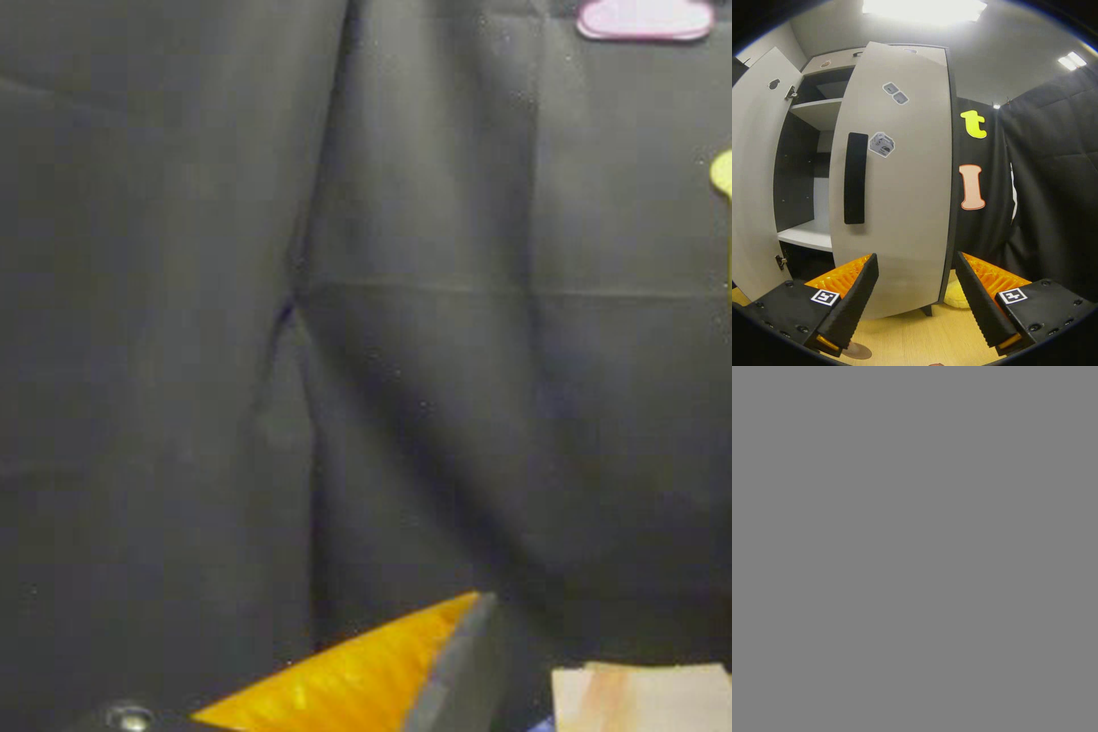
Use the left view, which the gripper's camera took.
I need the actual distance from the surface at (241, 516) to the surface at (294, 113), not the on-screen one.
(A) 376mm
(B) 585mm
(B) 585mm
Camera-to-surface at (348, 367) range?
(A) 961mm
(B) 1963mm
(A) 961mm
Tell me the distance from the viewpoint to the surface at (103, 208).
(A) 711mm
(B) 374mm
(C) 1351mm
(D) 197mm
(A) 711mm
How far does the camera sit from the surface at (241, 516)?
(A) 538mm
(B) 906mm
(B) 906mm
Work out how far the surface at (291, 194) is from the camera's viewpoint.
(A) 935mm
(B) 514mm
(A) 935mm
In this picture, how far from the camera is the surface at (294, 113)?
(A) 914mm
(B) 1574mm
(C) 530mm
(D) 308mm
(A) 914mm
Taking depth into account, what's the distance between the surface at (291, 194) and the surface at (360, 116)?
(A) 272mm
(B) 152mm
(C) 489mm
(B) 152mm
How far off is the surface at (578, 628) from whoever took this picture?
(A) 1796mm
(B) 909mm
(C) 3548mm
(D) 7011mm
(B) 909mm
